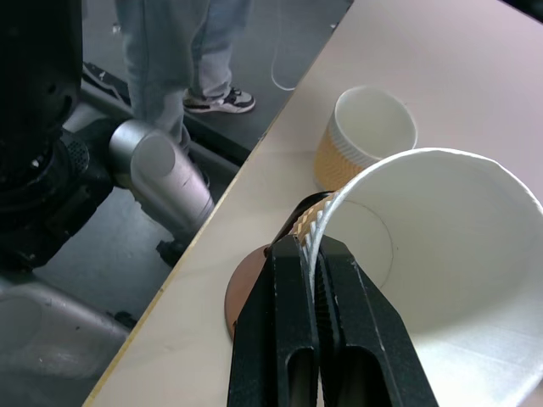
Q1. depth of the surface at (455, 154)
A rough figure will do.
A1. 8 centimetres.

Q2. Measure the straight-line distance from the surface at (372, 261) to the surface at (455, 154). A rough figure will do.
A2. 8 centimetres.

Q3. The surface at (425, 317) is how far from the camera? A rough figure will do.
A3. 12 centimetres.

